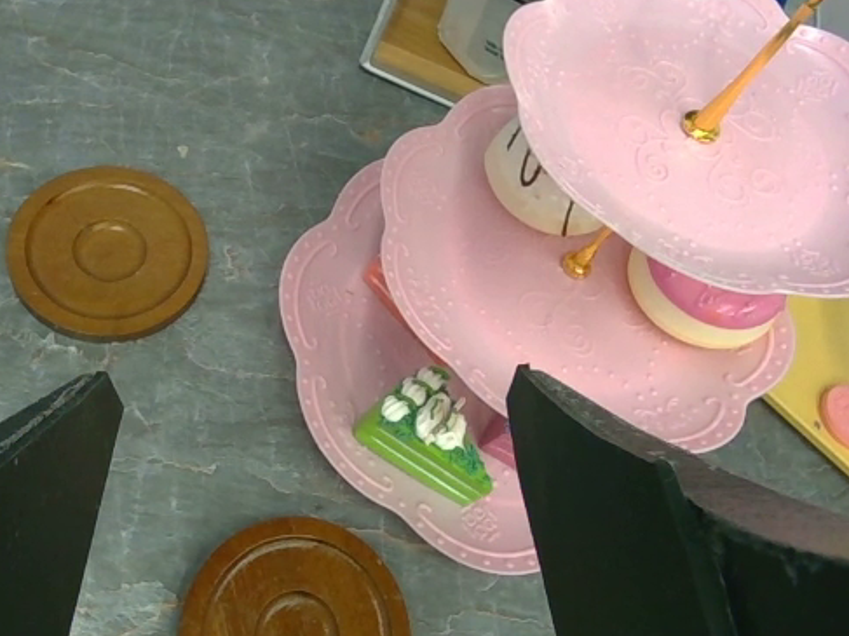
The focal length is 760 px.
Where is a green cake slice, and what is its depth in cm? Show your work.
Pixel: (414, 426)
Edges: (394, 391), (446, 495)
Apparent size = √((446 − 394)² + (495 − 391)²) = 116 px
True size ≈ 6.2 cm
Depth = focal length × true size ÷ apparent size = 760 × 6.2 ÷ 116 = 40.6 cm
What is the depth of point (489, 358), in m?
0.32
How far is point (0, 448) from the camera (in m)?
0.10
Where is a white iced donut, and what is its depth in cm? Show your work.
Pixel: (532, 197)
Edges: (493, 142), (567, 234)
Apparent size = √((567 − 493)² + (234 − 142)²) = 118 px
True size ≈ 5.8 cm
Depth = focal length × true size ÷ apparent size = 760 × 5.8 ÷ 118 = 37.4 cm
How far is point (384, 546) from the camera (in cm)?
38.4
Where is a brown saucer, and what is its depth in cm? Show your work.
Pixel: (295, 624)
Edges: (182, 615), (407, 615)
Apparent size = 407 − 182 = 225 px
True size ≈ 10.7 cm
Depth = focal length × true size ÷ apparent size = 760 × 10.7 ÷ 225 = 36.1 cm
